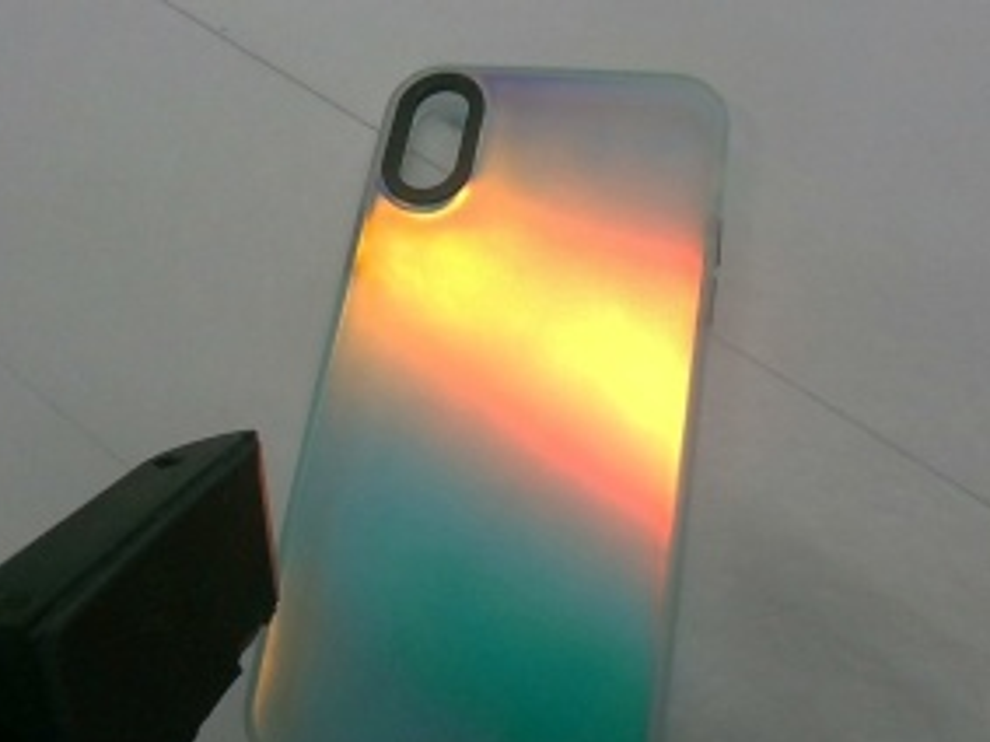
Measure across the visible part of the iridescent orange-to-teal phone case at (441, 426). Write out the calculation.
True size ≈ 7.8 cm
Opposite edges: (309, 406), (683, 464)
Apparent size = √((683 - 309)² + (464 - 406)²) = 378 px
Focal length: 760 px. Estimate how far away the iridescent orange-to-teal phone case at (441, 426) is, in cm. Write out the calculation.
Distance = focal length · true size / apparent size = 760 · 7.8 / 378 = 15.7 cm
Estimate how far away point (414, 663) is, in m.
0.144
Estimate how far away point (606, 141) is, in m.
0.168
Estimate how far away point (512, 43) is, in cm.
17.7
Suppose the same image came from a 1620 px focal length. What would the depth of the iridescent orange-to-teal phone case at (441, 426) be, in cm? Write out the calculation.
Distance = focal length · true size / apparent size = 1620 · 7.8 / 378 = 33.4 cm
